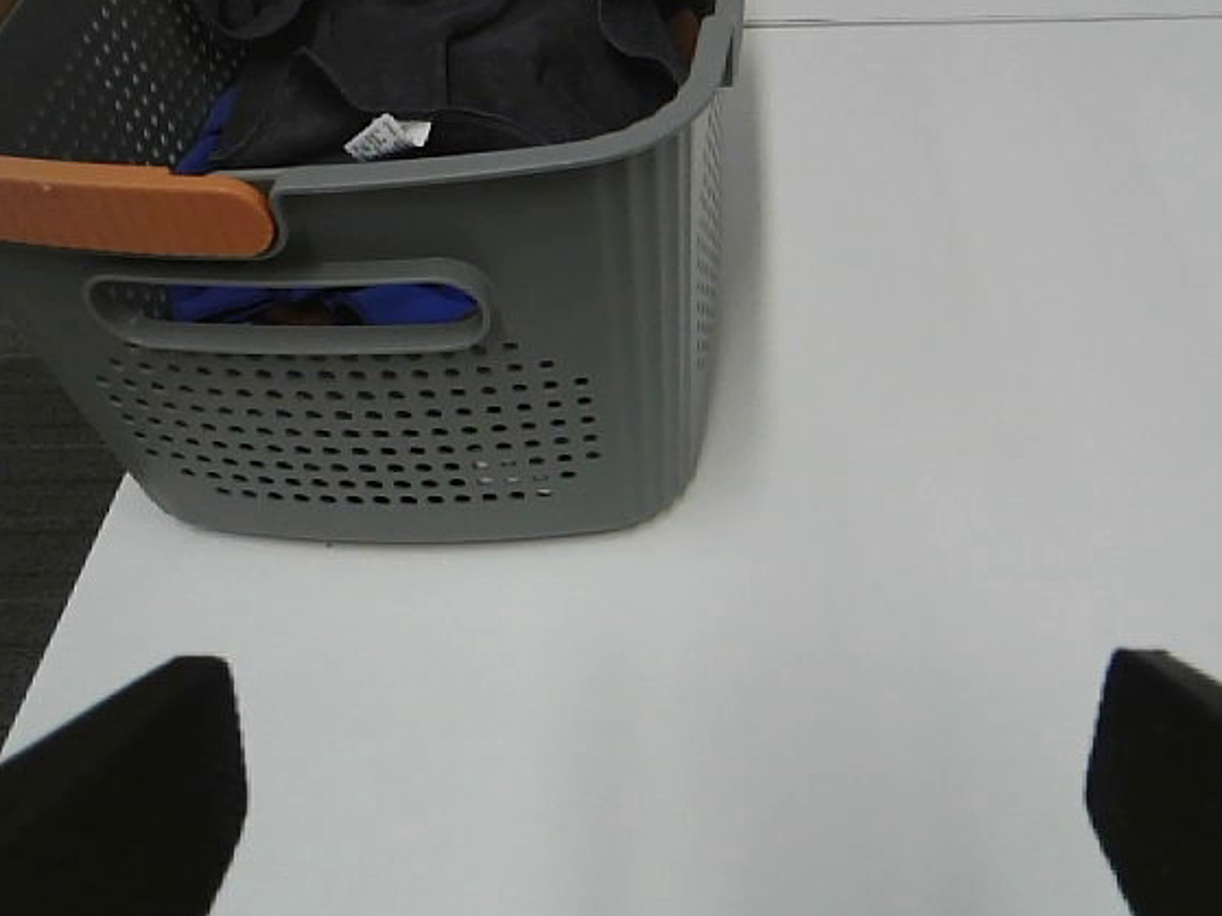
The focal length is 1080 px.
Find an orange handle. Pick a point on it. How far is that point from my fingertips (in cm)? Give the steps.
Where the fingertips would meet: at (668, 730), depth ~ 12.1 cm
Orange handle: at (119, 204), depth ~ 29.1 cm
Ahead = object depth - fingertip depth = 29.1 - 12.1 = 17.0 cm
Right of the fingertips ~ -14.7 cm
Down from the fingertips ~ -9.6 cm
Straight-line distance = sqrt(ahead**2 + right**2 + down**2) = sqrt(17.0**2 + (-14.7)**2 + (-9.6)**2) = 24.4 cm
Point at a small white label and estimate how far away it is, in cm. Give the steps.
Location: (383, 136)
Opposite edges: (347, 142), (429, 128)
Size in pixels = sqrt((429 - 347)**2 + (142 - 128)**2) = 83 px
True size ~ 3.5 cm
Distance from the camera = focal length * true size / size in pixels = 1080 * 3.5 / 83 = 45.5 cm
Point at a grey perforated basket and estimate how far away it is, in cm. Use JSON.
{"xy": [412, 407], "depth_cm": 36.4}
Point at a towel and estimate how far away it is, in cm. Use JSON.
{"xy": [457, 57], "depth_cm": 51.3}
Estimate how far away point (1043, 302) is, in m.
0.514
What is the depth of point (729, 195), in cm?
57.6
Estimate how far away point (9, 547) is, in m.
1.393
